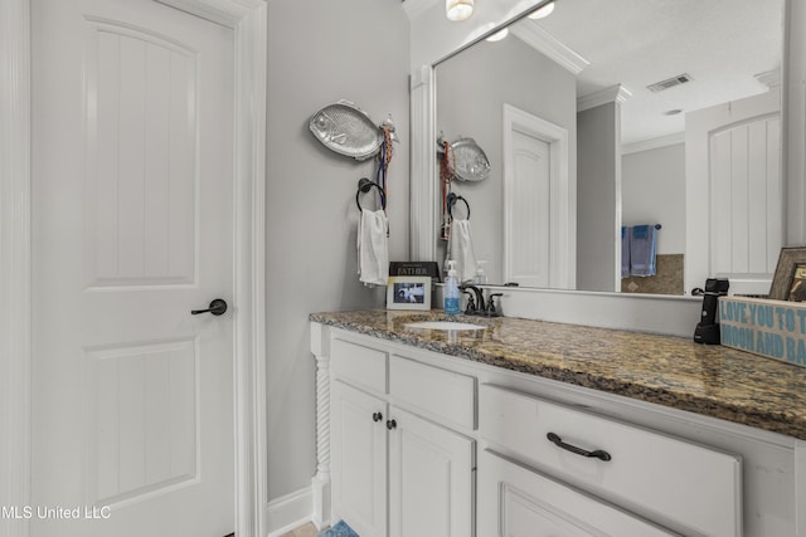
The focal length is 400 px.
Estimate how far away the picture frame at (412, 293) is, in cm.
189.1
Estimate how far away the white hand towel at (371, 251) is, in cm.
182.1
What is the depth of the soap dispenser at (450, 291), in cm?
172.9
